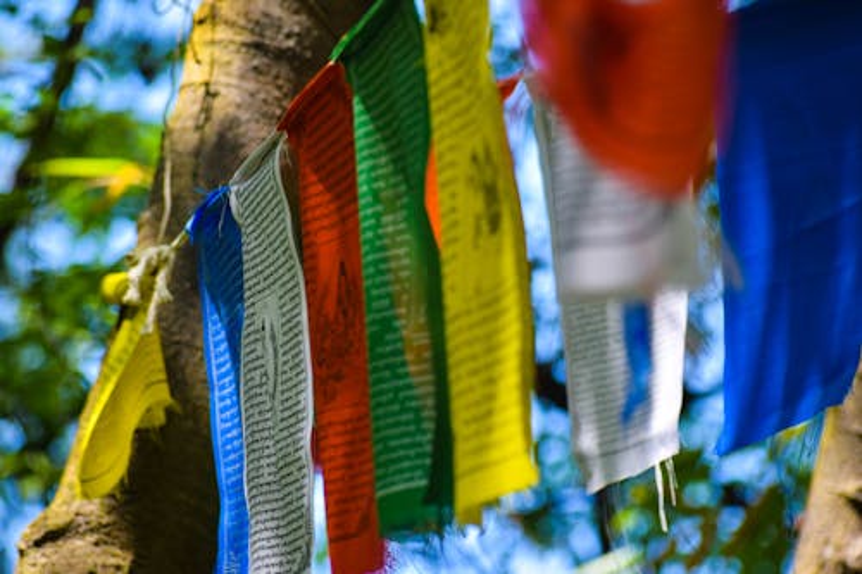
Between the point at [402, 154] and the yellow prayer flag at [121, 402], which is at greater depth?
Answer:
The yellow prayer flag at [121, 402]
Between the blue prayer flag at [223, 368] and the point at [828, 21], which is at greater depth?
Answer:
The blue prayer flag at [223, 368]
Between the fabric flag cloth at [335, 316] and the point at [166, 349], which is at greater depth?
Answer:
The point at [166, 349]
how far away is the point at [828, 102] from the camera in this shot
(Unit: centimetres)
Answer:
114.0 cm
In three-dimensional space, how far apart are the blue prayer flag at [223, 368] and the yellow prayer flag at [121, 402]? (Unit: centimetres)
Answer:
15.1 cm
